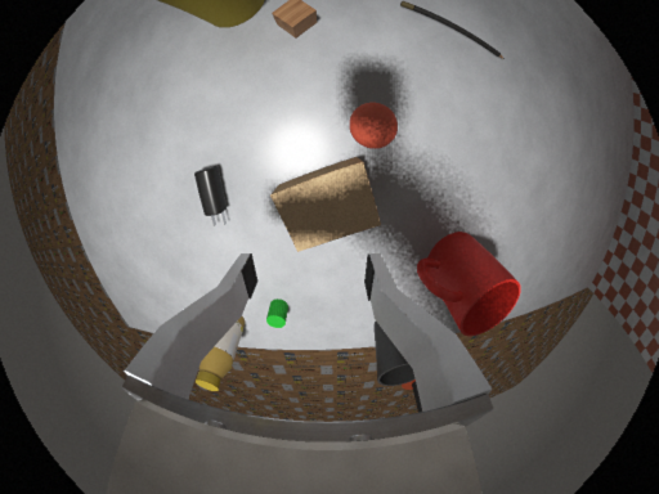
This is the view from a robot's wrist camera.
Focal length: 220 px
How far is the bottle at column 220, row 358 away from the point at column 527, row 115?
roughly 18.9 inches
How far apart are the plug at column 211, row 193 and the mug at column 470, row 282 in real space, point to point?
Approximately 10.0 inches.
How far away does the cube at column 295, row 17 sit from the point where this was shot?
Somewhere near 3.9 inches.
Please report how much more distance separates the camera from the cup at column 390, row 360 than from the mug at column 470, row 282.
2.1 inches, approximately.
Let me know whether the cap at column 277, row 313 is farther from the camera than 5 inches.
yes
